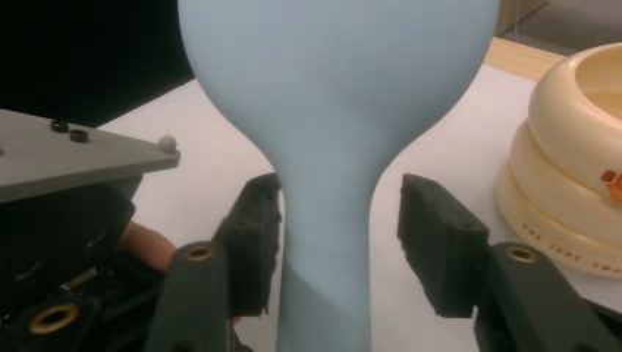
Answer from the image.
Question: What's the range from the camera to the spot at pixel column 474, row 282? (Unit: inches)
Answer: 2.7 inches

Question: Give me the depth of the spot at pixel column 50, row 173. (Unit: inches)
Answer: 3.0 inches

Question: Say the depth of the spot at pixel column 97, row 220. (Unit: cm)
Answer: 9.6 centimeters

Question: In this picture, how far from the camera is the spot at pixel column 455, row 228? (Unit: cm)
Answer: 6.8 centimeters

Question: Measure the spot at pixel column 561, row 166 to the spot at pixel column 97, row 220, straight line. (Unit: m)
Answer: 0.201 meters

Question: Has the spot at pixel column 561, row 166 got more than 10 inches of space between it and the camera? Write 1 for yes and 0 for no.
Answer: 0

